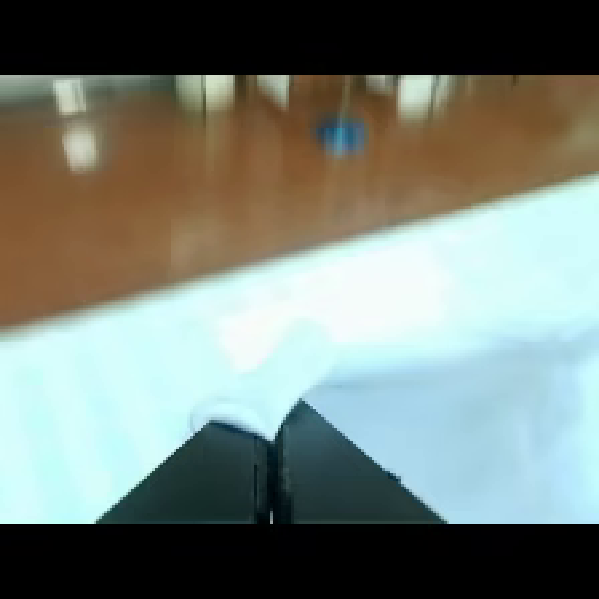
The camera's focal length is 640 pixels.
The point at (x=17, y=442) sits 78.0 centimetres from the camera.
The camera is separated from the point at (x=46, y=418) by 80.8 centimetres.
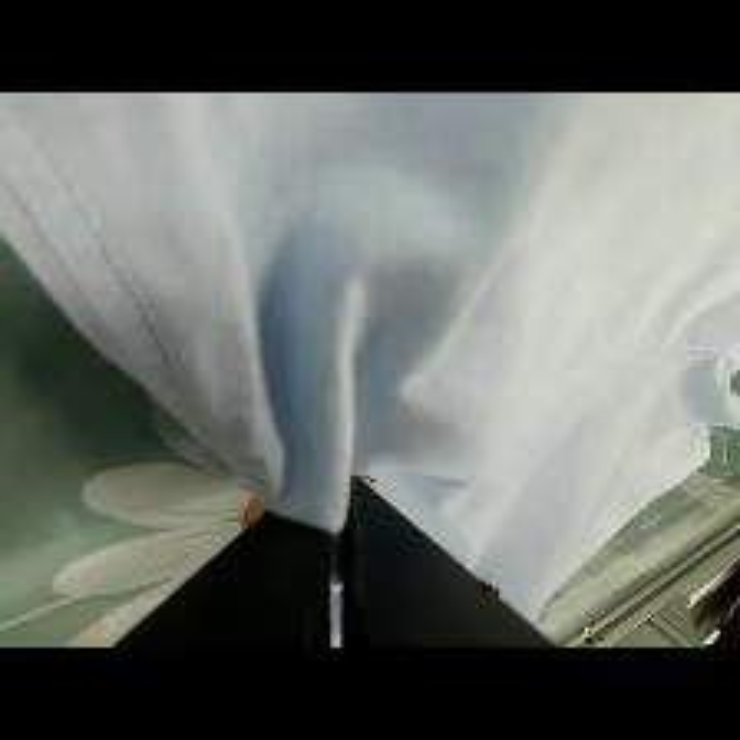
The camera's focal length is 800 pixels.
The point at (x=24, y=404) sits 12.4 centimetres from the camera.
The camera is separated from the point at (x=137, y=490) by 14.9 centimetres.
